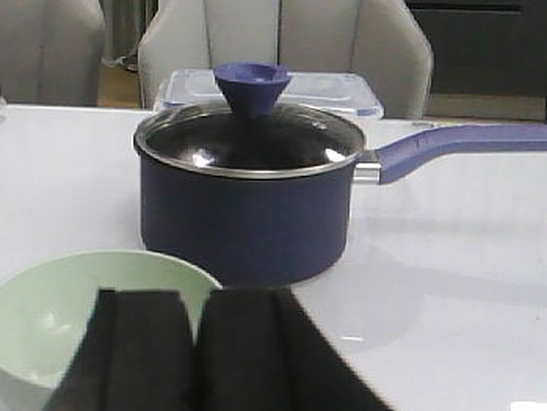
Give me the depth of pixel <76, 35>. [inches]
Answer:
57 inches
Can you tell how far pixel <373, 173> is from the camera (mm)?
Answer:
592 millimeters
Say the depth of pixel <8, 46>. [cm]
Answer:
154 centimeters
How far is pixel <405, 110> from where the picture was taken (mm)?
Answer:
1314 millimeters
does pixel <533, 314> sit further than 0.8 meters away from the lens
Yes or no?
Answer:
no
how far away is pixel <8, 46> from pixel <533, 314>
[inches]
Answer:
50 inches
